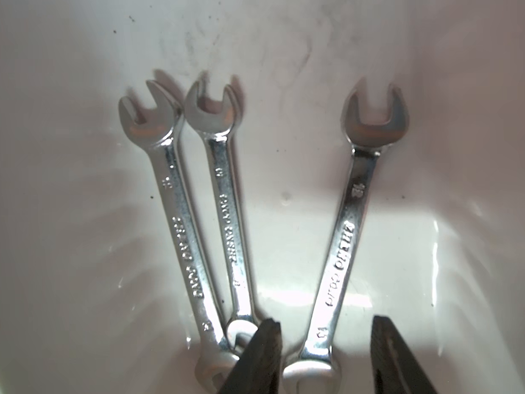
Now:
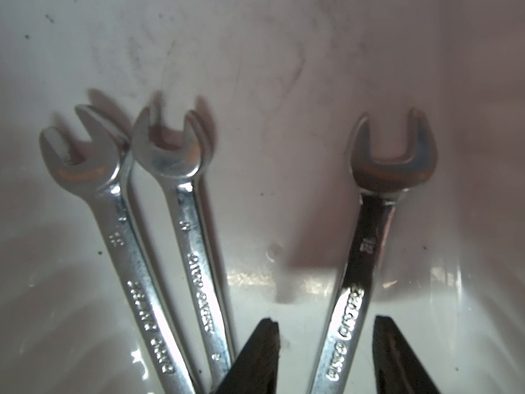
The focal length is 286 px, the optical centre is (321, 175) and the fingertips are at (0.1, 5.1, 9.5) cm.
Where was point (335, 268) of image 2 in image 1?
[332, 208]
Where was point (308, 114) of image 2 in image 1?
[313, 88]
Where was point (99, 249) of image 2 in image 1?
[152, 193]
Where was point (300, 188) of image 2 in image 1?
[306, 144]
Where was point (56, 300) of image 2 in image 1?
[117, 229]
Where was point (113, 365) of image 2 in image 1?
[156, 287]
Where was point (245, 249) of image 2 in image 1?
[263, 194]
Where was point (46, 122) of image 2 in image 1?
[123, 93]
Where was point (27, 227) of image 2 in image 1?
[102, 172]
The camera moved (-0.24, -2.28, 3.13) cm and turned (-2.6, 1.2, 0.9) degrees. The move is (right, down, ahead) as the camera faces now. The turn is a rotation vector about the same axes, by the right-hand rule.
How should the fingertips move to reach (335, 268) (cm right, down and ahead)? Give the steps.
In image 1: (332, 208)
Lens distortion: small
With the camera's turn undone = (332, 208) rotated by (2.6, -1.2, -0.9) degrees = (326, 195)
Parallax in y = 195 − 268 = -73 px
Pixels from centre = 195 − 175 = 20 px
Depth = (focal length × move down − pixels from centre × move ahead) ÷ parallax = (286 × (-2.28) − 20 × 3.13) ÷ (-73) = (-652.08 − 62.6) ÷ (-73) = -714.68 ÷ (-73) = 9.8 cm
Right of the camera ≈ 0.5 cm
Down from the camera ≈ 3.0 cm
Offset = (right, down, depth) − fingertips = (0.5, 3.0, 9.8) − (0.1, 5.1, 9.5) = (0.4, -2.1, 0.3) cm
Would closing now pinch that exact spot? maybe
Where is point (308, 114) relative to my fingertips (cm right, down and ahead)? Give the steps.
In image 1: (313, 88)
Lens distortion: small, but non-square pixels can throw off triangulation
Depth by eye ≈ 9.1 cm
Right of the camera = (x − centre x) × depth ÷ focal length = (308 − 321) × 9.1 ÷ 286 = -0.4 cm
Down from the camera = (y − centre y) × depth ÷ focal length = (114 − 175) × 9.1 ÷ 286 = -1.9 cm
Offset = (right, down, depth) − fingertips = (-0.4, -1.9, 9.1) − (0.1, 5.1, 9.5) = (-0.5, -7.0, -0.4) cm
Would closing now pinch that exact spot? no
